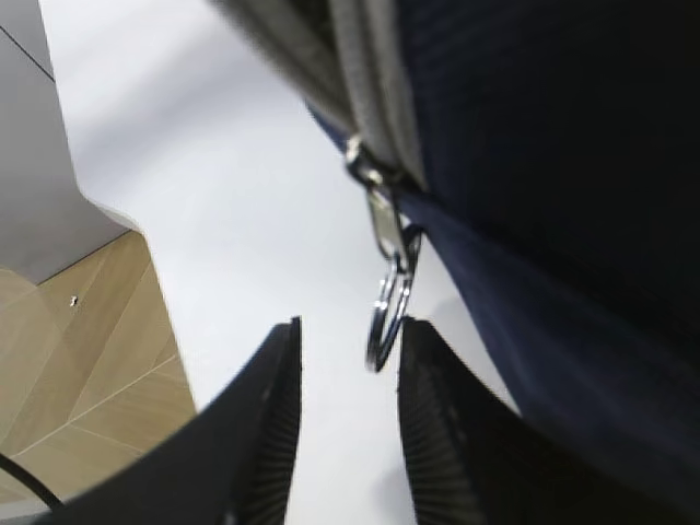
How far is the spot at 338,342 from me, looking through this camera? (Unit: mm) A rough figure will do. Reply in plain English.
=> The depth is 178 mm.
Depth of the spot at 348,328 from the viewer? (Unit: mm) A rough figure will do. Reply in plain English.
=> 180 mm or so.
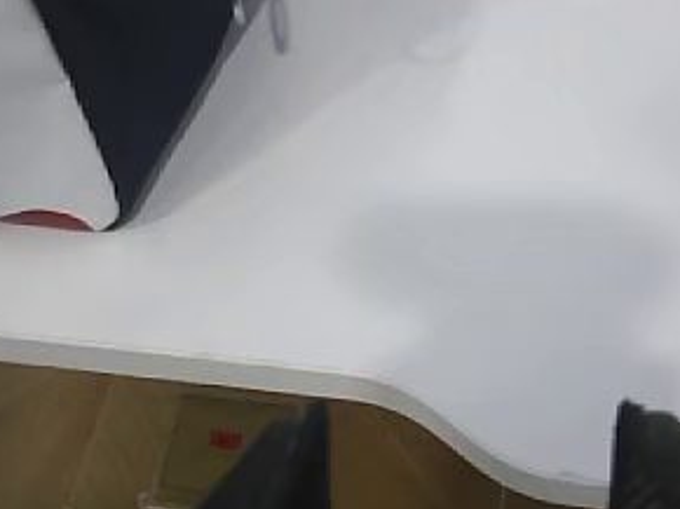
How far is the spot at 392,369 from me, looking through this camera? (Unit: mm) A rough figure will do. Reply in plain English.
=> The depth is 341 mm.
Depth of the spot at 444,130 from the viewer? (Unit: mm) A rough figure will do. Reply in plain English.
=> 390 mm or so.
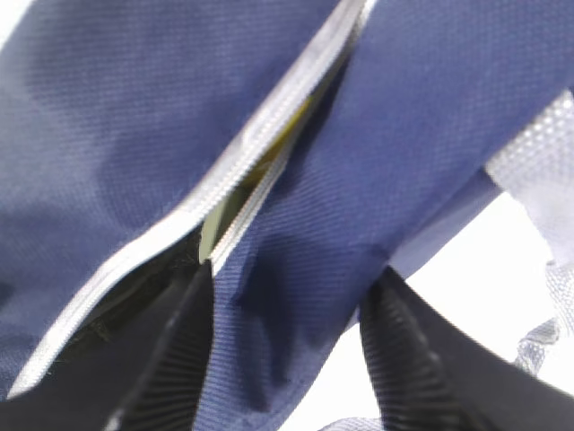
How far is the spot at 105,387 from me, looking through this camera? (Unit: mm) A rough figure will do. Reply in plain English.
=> The depth is 66 mm.
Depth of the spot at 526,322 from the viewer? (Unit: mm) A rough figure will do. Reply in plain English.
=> 284 mm or so.
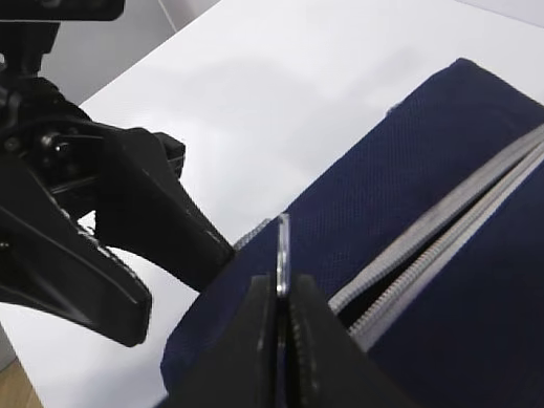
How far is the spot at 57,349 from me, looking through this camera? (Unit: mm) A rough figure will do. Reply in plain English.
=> The depth is 501 mm.
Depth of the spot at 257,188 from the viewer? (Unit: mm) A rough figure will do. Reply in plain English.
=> 551 mm or so.
